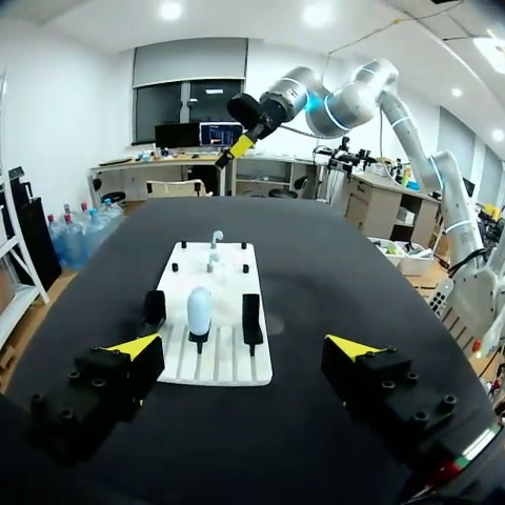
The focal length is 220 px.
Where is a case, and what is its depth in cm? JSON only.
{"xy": [199, 310], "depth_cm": 22.4}
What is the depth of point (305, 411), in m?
0.175
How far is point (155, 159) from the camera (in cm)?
212.3
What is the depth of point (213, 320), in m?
0.276
